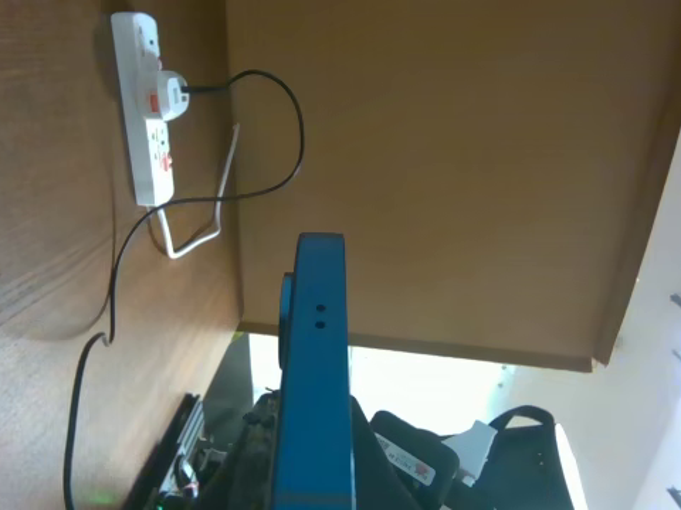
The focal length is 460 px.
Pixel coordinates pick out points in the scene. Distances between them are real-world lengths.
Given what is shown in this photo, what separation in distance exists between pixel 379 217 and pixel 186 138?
1.317 ft

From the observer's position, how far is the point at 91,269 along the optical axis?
0.444 metres

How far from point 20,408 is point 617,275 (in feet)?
3.155

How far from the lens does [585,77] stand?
2.555ft

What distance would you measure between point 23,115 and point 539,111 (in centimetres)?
76.0

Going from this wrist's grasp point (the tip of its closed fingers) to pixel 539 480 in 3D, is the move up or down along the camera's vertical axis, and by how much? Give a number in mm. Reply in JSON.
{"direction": "down", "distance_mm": 90}

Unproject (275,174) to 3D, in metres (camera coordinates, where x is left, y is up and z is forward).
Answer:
(0.129, 0.158, 0.906)

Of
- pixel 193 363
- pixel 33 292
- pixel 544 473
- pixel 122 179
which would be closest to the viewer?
pixel 544 473

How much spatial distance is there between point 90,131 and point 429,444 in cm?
41.4

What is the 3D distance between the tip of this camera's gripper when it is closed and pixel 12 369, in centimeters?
35.8

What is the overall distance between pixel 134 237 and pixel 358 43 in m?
0.516

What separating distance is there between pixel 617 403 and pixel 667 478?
64.4cm

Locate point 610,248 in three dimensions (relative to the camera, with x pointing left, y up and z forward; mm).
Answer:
(-505, 12, 884)

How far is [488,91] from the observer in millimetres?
803

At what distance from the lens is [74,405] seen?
0.427m

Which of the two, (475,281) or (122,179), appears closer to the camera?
(122,179)

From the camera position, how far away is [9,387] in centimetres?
34.1

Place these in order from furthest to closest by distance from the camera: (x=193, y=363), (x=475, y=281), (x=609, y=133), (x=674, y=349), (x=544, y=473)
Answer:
(x=674, y=349) → (x=475, y=281) → (x=609, y=133) → (x=193, y=363) → (x=544, y=473)

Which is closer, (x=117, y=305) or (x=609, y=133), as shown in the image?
(x=117, y=305)

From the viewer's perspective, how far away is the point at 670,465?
9.406ft

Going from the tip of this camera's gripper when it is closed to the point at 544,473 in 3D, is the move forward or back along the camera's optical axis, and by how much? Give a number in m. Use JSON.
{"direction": "forward", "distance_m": 0.163}

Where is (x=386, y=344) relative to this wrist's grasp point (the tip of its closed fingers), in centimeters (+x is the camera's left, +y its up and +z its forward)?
(-10.5, -16.4, 92.4)

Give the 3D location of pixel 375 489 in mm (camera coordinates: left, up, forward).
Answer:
(-5, -31, 61)

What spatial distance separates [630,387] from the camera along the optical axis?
2.714m

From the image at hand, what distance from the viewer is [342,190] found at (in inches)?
35.38

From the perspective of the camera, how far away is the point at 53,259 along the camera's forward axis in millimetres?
386

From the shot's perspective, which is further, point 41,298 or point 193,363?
point 193,363
